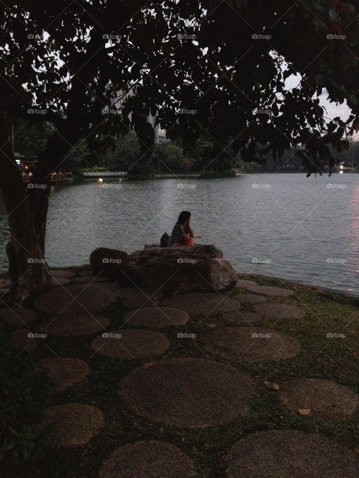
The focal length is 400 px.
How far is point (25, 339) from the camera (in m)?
4.594
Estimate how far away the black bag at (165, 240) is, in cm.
856.2
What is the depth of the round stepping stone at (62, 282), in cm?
725.2
